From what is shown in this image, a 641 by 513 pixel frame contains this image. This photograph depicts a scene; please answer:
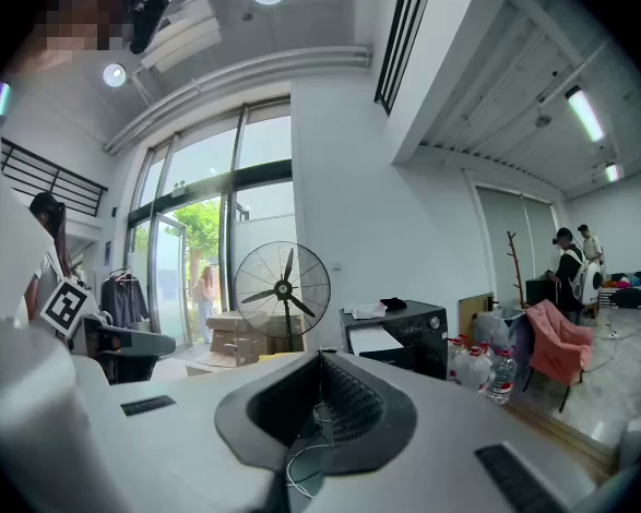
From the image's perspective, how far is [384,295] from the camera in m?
1.530

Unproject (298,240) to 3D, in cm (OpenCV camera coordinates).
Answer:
(-22.1, -16.1, 165.5)

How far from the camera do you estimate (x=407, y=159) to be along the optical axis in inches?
66.30

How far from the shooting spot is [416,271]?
5.126ft

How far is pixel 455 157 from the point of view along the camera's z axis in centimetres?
173.9

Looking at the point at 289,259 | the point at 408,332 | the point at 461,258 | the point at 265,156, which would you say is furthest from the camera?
the point at 265,156

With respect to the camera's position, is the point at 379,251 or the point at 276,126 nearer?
the point at 379,251

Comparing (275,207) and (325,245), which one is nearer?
(325,245)

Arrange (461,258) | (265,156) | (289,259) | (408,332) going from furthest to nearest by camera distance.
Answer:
(265,156) → (461,258) → (289,259) → (408,332)

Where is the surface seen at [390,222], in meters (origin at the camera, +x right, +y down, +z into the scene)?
(0.737, -0.371, 1.655)

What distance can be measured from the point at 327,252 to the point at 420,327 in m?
1.077

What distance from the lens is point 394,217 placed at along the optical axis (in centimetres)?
166.3

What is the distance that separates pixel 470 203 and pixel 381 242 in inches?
58.33

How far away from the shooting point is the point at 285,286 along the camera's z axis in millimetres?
1218

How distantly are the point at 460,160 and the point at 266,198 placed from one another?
109.15 inches

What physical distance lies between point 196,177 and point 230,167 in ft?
2.265

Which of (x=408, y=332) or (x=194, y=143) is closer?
(x=408, y=332)

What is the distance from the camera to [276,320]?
1243 mm

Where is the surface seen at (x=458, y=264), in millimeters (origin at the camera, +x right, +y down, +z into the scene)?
(1581, 71, 1565)

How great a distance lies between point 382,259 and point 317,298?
0.777 meters

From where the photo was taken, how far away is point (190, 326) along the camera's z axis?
7.413 ft

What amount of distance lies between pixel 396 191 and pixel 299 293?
4.984 ft

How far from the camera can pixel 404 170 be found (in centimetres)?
176.0
